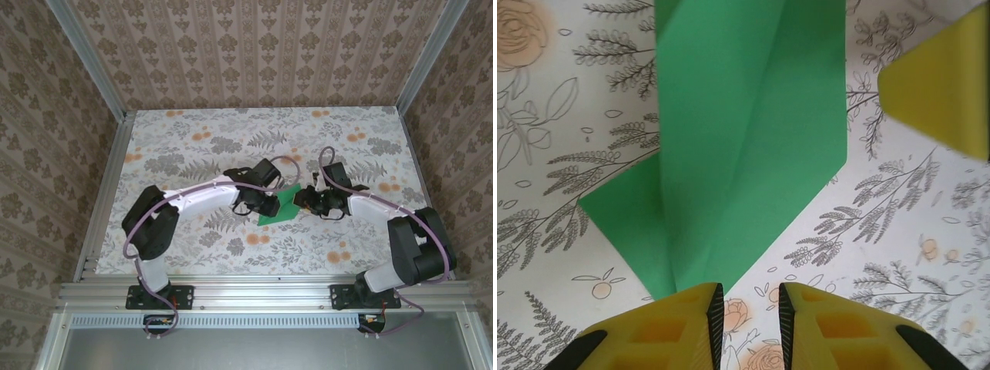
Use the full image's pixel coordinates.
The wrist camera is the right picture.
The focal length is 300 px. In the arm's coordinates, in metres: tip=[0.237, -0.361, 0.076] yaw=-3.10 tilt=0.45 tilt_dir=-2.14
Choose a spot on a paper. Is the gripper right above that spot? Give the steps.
Paper: pixel (751, 138)
Spot straight below the gripper: (719, 244)
Gap right in the image: about 0.017 m
Gap up in the image: about 0.052 m
Image right, in the arm's axes = (cos(yaw), sin(yaw)) = (cos(-3.10), sin(-3.10)) = (-0.999, -0.042)
Image up, in the arm's axes = (-sin(yaw), cos(yaw)) = (0.042, -0.999)
Move = gap right * image right + gap up * image up = 0.017 * (-0.999, -0.042) + 0.052 * (0.042, -0.999) = (-0.015, -0.053) m
New position = tip + move = (0.237, -0.361) + (-0.015, -0.053) = (0.222, -0.414) m
Distance to move = sqrt((-0.015)^2 + (-0.053)^2) = 0.055 m
Lined up (within 0.02 m)? 0.055 >= 0.02, so no
